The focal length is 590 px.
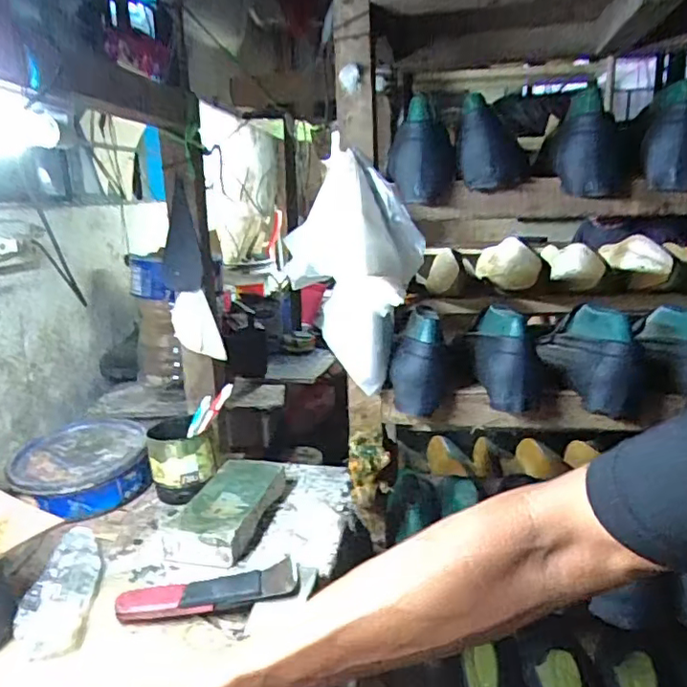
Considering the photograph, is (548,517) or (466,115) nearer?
(548,517)

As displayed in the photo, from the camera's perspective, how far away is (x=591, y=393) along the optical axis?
2.175ft

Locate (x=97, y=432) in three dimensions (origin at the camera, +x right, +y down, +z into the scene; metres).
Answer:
(-0.373, 0.134, 0.895)

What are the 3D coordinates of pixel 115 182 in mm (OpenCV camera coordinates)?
(-561, -397, 1451)

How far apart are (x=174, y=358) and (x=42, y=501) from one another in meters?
0.407

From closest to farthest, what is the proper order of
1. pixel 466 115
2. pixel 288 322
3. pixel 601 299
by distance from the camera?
pixel 466 115
pixel 601 299
pixel 288 322

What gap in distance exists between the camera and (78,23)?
1.138 metres

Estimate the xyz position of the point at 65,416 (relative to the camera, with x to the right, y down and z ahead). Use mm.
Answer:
(-540, 142, 1147)

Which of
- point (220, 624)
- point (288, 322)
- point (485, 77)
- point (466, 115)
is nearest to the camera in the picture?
point (220, 624)

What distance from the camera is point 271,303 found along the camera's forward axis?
140.2 centimetres

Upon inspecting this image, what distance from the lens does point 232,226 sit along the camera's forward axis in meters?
1.947

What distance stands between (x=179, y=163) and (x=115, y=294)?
1.849 ft

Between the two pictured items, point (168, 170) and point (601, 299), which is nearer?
point (168, 170)

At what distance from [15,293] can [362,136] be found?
71.3 centimetres

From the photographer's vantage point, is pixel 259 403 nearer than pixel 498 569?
No

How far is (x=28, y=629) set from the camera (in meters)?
0.539

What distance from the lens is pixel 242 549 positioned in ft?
2.220

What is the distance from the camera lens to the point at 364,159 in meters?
0.663

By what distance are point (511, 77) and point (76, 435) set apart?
6.030 feet

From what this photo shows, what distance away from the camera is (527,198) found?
0.647m

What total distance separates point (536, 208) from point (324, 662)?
1.660 feet

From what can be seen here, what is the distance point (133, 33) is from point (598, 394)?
1.330 metres

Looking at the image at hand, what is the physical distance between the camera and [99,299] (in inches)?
50.54
